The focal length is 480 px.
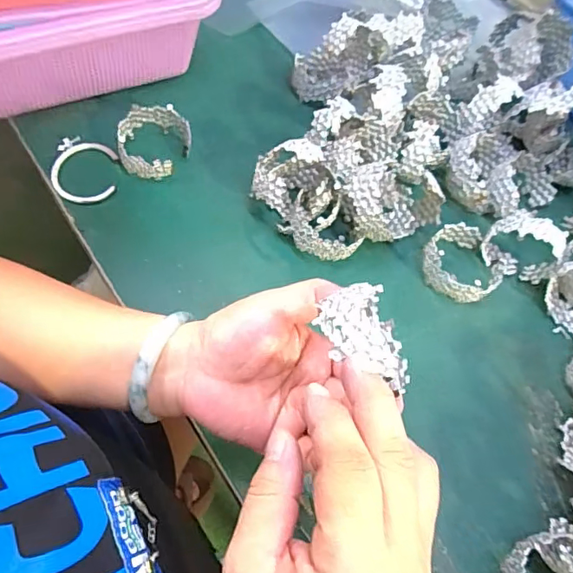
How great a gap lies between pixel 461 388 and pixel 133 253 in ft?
0.91

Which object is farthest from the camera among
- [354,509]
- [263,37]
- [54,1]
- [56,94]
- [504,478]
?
[263,37]

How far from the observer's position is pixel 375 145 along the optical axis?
0.43m

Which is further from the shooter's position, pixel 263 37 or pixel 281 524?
pixel 263 37

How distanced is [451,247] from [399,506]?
30.6 centimetres

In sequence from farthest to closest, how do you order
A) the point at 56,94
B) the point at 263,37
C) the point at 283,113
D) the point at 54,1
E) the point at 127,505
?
the point at 263,37
the point at 283,113
the point at 56,94
the point at 54,1
the point at 127,505

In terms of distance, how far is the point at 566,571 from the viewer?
28.0 centimetres

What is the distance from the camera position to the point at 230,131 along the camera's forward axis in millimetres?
472

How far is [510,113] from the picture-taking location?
0.47 metres

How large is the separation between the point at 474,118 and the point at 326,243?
0.20 meters

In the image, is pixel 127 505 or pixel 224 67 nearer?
pixel 127 505

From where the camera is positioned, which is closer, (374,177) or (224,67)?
(374,177)

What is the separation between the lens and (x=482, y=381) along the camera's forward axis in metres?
0.37

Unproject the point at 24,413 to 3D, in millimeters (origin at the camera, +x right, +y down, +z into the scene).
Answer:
(-114, 56, 197)

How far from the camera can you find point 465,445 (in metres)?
0.34

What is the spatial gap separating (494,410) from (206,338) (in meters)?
0.23

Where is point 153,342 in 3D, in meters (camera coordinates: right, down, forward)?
(-0.075, 0.033, 0.259)

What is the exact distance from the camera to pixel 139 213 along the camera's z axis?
0.41 metres

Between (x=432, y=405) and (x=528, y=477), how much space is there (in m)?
0.08

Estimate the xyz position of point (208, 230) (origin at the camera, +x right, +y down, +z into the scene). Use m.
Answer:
(-0.069, -0.045, 0.415)

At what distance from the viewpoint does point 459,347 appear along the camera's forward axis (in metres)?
0.38

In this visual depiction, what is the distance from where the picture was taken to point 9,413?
0.631ft

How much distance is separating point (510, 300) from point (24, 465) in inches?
14.78
